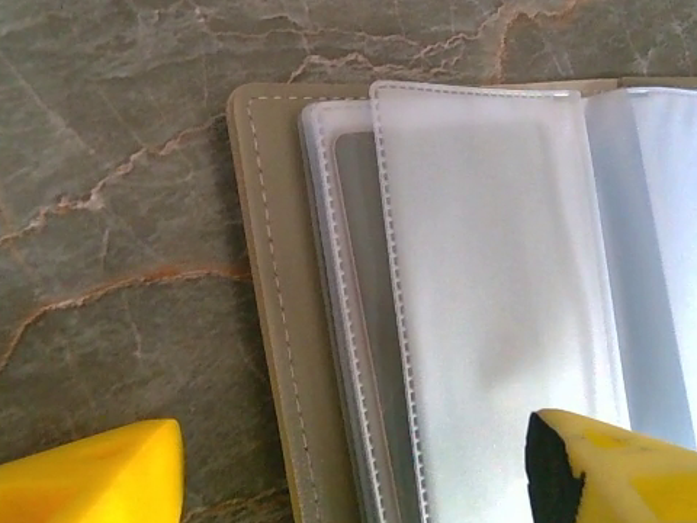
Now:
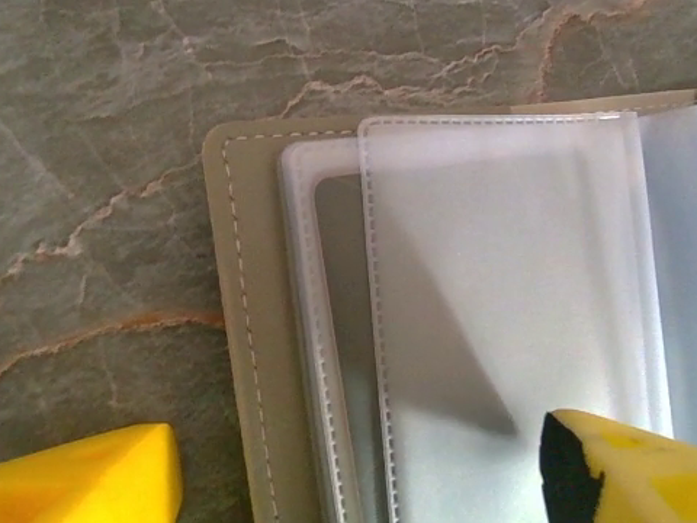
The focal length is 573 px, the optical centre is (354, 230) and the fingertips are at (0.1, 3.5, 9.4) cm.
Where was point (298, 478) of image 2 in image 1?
[323, 411]
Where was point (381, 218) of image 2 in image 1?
[393, 172]
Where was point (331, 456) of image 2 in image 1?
[357, 385]
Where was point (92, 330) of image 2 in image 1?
[115, 283]
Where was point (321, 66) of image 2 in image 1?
[319, 42]
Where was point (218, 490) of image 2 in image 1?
[241, 435]
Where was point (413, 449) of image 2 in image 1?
[430, 392]
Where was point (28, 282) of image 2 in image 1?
[50, 235]
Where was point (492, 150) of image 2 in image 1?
[476, 118]
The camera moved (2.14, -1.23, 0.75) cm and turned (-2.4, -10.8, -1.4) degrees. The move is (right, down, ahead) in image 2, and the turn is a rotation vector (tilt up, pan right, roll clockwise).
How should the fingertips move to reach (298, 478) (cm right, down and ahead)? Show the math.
Same point in image 1: (323, 411)
Lens distortion: small
With the camera's turn undone = (323, 411) rotated by (2.4, 10.8, 1.4) degrees = (427, 387)
Parallax in x = 427 - 298 = 129 px
Pixels from centre = 427 - 354 = 73 px
Depth = (focal length × move right - pixels from centre × move ahead) / parallax = (573 × 2.14 - 73 × 0.75) / 129 = (1226.22 - 54.75) / 129 = 1171.47 / 129 = 9.1 cm
Right of the camera = (x - centre x) × depth / focal length = (298 - 354) × 9.1 / 573 = -0.9 cm
Down from the camera = (y - centre y) × depth / focal length = (478 - 230) × 9.1 / 573 = 3.9 cm
From the fingertips = (right, down, depth) - fingertips = (-0.9, 3.9, 9.1) - (0.1, 3.5, 9.4) = (-1.0, 0.4, -0.3) cm
Would the fingertips close on that exact spot? yes
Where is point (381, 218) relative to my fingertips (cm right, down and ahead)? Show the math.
Same point in image 1: (393, 172)
Lens distortion: small
With the camera's turn undone = (393, 172) rotated by (2.4, 10.8, 1.4) degrees = (507, 148)
Parallax in x = 507 - 381 = 126 px
Pixels from centre = 507 - 354 = 153 px
Depth = (focal length × move right - pixels from centre × move ahead) / parallax = (573 × 2.14 - 153 × 0.75) / 126 = (1226.22 - 114.75) / 126 = 1111.47 / 126 = 8.8 cm
Right of the camera = (x - centre x) × depth / focal length = (381 - 354) × 8.8 / 573 = 0.4 cm
Down from the camera = (y - centre y) × depth / focal length = (218 - 230) × 8.8 / 573 = -0.2 cm
From the fingertips = (right, down, depth) - fingertips = (0.4, -0.2, 8.8) - (0.1, 3.5, 9.4) = (0.3, -3.7, -0.6) cm
Would the fingertips close on that exact spot? no
